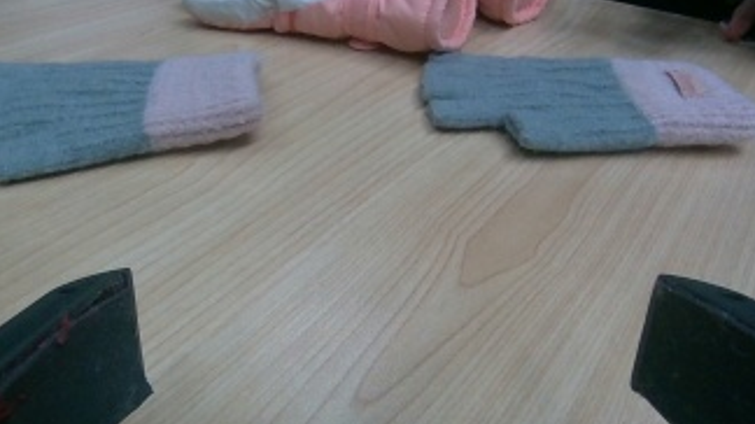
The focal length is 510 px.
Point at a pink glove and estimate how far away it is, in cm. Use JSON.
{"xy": [406, 22], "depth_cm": 28.8}
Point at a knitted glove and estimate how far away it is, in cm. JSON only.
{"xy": [54, 115], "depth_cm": 23.2}
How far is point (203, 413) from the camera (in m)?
0.14
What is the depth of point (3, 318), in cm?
15.8
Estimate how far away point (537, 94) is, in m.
0.26
